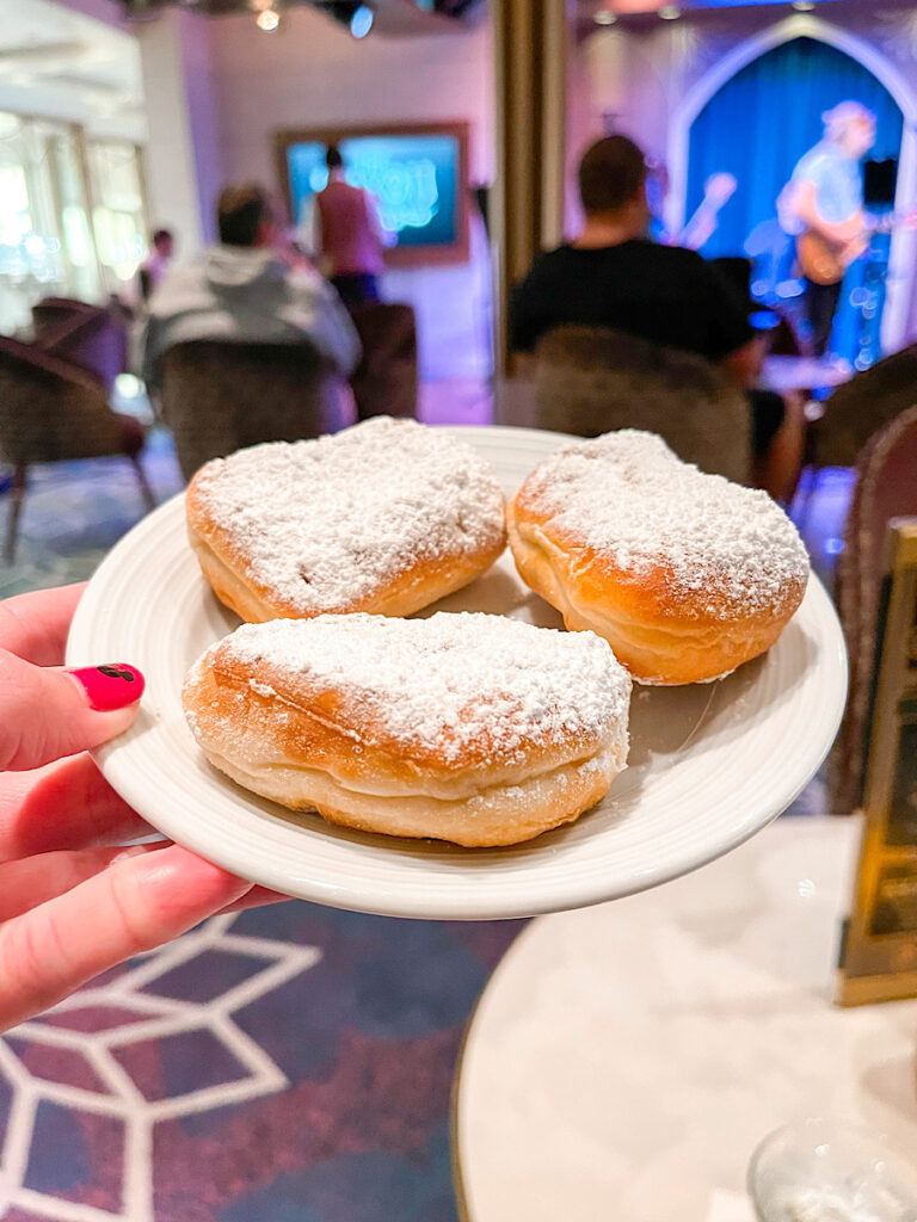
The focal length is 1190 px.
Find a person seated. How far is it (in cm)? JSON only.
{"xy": [653, 300], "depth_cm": 260.1}
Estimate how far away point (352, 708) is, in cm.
123.6
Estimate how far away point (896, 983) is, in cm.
165.0
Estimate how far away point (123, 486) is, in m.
3.082
